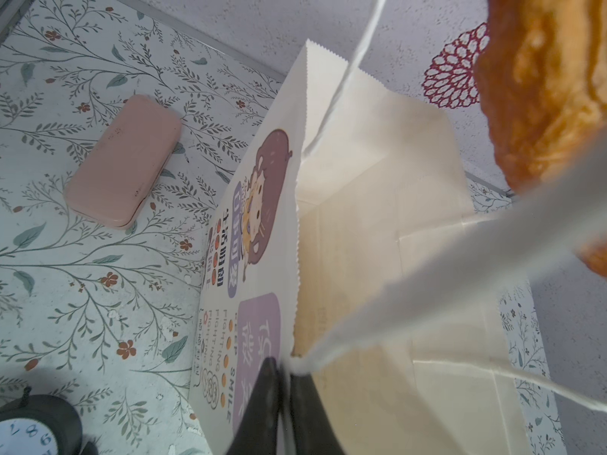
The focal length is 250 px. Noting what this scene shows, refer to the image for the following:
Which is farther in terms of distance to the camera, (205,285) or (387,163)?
(205,285)

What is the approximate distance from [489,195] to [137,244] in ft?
2.790

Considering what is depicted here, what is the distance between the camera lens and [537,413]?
577mm

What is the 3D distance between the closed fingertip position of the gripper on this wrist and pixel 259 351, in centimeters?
1.5

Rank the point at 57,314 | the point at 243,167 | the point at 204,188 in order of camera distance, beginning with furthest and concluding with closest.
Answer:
the point at 204,188 > the point at 57,314 > the point at 243,167

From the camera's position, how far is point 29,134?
0.913ft

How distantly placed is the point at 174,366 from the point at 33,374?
12.8 centimetres

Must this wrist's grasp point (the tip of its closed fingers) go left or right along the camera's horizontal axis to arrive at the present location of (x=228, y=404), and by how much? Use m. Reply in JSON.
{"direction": "left", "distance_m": 0.035}

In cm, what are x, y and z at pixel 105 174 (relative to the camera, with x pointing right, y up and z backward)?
(-23.0, 5.7, -27.9)

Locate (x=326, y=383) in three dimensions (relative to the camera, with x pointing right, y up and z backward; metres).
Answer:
(0.018, -0.119, -0.210)

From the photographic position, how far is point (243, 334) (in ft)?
0.422

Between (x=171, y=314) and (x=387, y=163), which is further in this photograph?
(x=171, y=314)

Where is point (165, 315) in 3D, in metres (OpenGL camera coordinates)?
(-0.167, -0.099, -0.297)

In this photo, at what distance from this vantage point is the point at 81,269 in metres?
0.270

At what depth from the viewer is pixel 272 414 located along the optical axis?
66 mm

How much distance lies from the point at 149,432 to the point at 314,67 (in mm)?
355

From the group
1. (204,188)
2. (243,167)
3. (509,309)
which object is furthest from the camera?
(509,309)

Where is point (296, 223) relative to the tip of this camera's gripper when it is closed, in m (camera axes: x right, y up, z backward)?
(0.004, 0.051, 0.000)

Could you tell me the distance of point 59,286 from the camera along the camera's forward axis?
0.842 feet

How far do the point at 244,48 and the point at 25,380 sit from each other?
1.795 feet

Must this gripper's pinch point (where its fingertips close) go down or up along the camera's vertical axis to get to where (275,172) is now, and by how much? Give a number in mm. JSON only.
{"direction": "up", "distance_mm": 74}

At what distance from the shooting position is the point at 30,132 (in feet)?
0.915

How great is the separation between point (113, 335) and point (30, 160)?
0.696ft

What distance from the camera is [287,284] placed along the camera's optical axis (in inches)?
3.65

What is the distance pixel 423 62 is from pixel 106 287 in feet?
2.016

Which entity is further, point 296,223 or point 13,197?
point 13,197

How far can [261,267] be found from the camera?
0.116 metres
